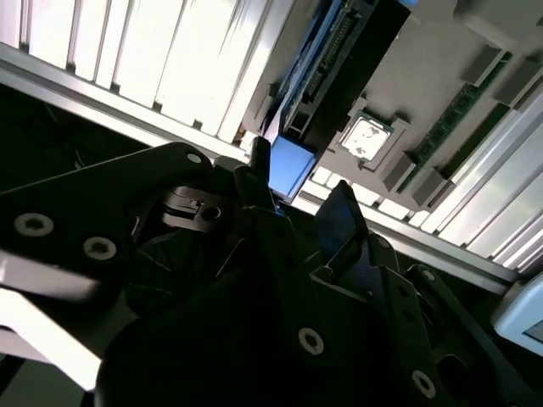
* **sensor-to-pixel (107,55) distance:** 28.4 cm
* **pixel (218,47) camera range:** 27.9 cm
* **pixel (81,256) → pixel (169,91) length:** 26.6 cm
* **pixel (240,27) camera distance:** 27.1 cm
